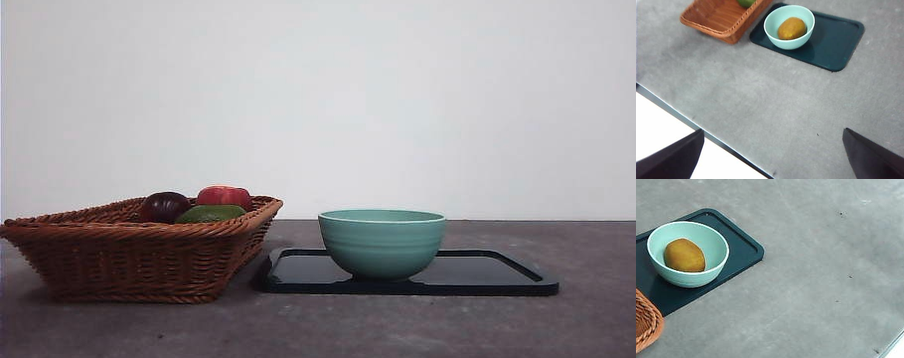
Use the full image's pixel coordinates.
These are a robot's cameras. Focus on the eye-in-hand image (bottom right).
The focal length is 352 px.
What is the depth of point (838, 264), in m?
0.66
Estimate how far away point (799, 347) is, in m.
0.52
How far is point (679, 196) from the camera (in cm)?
70.4
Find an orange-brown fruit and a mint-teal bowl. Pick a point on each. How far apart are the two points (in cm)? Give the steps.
Orange-brown fruit: pixel (684, 254), depth ≈ 52.8 cm
Mint-teal bowl: pixel (712, 271), depth ≈ 52.0 cm
Offset across the image ≈ 4.9 cm
Depth offset = 52.8 − 52.0 = 0.8 cm
Total distance = √(offset across the image² + depth offset²) = √(4.9² + 0.8²) = 5.0 cm
